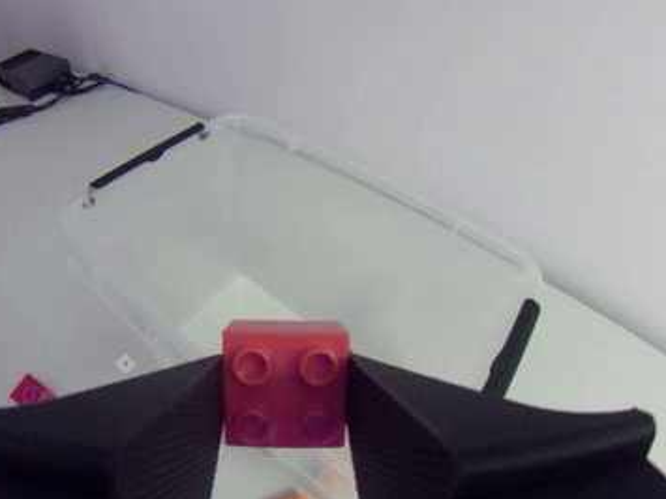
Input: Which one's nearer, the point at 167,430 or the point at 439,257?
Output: the point at 167,430
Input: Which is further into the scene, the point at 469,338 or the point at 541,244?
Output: the point at 541,244
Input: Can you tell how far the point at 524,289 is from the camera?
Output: approximately 24.8 cm
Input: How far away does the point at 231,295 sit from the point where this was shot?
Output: approximately 43.1 cm
